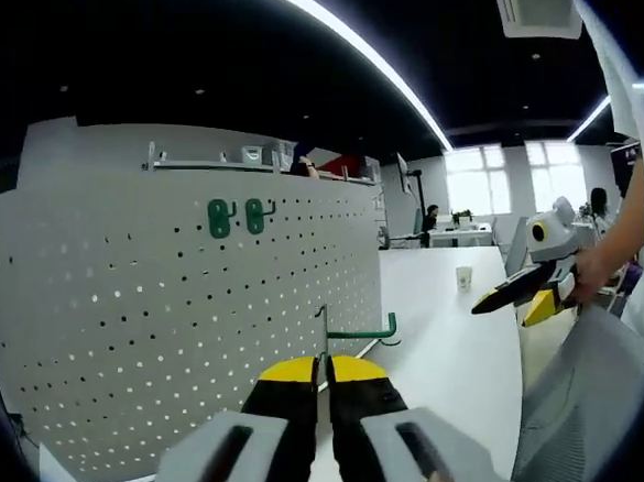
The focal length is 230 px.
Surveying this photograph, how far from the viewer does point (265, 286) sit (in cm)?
29.4

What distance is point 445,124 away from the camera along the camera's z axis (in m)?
3.932

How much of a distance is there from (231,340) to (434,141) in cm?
588.0

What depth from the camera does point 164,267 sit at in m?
0.195

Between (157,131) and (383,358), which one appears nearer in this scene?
(383,358)

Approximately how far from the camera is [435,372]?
0.356 meters

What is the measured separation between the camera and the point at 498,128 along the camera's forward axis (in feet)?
12.368

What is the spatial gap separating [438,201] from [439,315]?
538.2cm

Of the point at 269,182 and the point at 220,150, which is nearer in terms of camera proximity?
the point at 269,182

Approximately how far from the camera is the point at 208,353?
22.3 cm

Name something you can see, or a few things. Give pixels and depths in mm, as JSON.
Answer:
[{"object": "pegboard", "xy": [183, 319], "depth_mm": 206}]

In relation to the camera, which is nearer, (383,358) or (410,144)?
(383,358)

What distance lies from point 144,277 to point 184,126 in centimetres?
305.4

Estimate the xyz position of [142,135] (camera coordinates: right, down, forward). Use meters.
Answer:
(-2.069, -1.241, 1.893)

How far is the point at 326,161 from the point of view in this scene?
4.464m

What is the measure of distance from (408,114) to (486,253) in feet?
10.735

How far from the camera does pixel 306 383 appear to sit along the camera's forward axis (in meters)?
0.077

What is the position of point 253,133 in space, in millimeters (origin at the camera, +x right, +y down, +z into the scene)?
(-1048, -1667, 3228)
